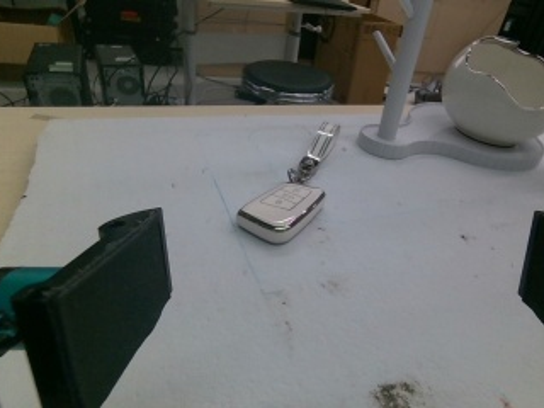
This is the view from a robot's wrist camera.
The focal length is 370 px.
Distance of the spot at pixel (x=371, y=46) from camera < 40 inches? no
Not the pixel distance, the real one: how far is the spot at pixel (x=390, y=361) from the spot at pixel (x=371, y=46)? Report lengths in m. around 2.382 metres
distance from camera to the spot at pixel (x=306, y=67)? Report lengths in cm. around 136.9 centimetres
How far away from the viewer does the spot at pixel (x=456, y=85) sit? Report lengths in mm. around 389 millimetres
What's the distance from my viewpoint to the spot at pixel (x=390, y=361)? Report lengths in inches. around 7.3 inches
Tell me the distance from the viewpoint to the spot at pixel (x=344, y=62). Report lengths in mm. around 2357 millimetres
